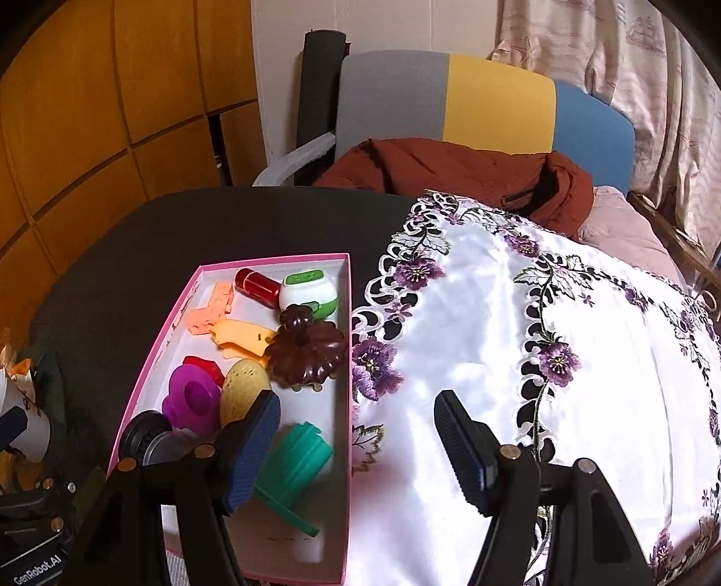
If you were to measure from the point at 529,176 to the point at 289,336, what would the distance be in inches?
29.48

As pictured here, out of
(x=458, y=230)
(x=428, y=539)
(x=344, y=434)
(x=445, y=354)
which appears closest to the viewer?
(x=428, y=539)

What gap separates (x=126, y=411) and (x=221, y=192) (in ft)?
1.726

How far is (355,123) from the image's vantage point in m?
0.890

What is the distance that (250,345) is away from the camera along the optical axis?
22.6cm

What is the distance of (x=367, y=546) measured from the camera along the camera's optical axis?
12.8 centimetres

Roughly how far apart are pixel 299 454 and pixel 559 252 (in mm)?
459

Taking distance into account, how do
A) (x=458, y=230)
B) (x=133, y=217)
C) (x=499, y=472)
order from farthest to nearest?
(x=133, y=217)
(x=458, y=230)
(x=499, y=472)

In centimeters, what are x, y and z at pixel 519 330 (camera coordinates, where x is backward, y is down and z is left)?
(-26.9, 3.7, -17.0)

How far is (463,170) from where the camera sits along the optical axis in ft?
2.244

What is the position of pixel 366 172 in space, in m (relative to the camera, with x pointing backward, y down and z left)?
(-0.759, -0.341, -0.018)

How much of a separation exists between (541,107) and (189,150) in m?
1.243

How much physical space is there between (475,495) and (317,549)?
0.136 metres

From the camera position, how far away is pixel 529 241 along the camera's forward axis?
0.391 meters

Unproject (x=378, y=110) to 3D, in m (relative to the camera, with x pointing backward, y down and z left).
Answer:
(-0.845, -0.639, -0.063)

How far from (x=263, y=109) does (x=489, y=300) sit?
1436mm

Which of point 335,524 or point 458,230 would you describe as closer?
point 335,524

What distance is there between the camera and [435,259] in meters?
0.340

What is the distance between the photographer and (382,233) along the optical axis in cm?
39.3

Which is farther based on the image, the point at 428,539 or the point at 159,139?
the point at 159,139

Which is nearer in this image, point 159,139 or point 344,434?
point 344,434

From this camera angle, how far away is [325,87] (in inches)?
35.63

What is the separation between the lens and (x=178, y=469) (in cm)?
5.8
